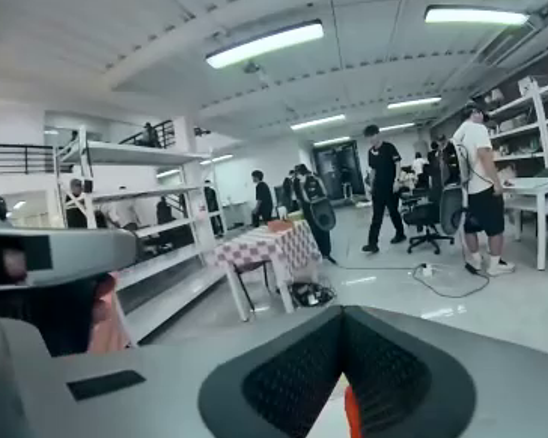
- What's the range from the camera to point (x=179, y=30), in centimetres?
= 176.5
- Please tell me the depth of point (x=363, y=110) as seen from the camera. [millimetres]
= 4476
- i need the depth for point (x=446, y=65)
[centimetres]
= 255.0
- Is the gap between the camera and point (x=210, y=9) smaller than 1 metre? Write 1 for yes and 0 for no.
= 0
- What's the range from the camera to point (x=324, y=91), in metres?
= 3.674
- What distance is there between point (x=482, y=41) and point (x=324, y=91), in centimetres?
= 280.2
